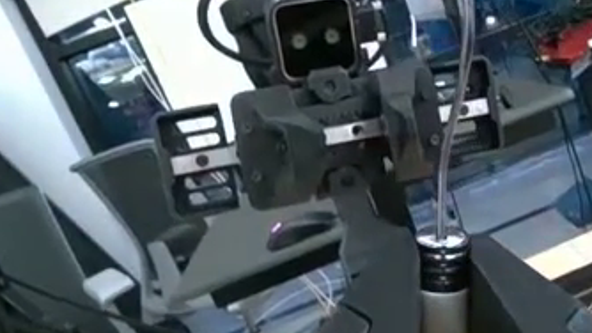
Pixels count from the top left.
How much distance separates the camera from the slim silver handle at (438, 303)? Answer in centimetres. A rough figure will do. Approximately 10cm
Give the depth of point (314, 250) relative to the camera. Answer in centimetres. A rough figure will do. Approximately 100cm
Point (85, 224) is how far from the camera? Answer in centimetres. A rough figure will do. Approximately 340cm
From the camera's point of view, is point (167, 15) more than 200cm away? Yes
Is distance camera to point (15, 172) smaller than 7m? Yes
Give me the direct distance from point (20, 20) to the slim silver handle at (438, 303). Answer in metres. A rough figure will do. Approximately 3.79m
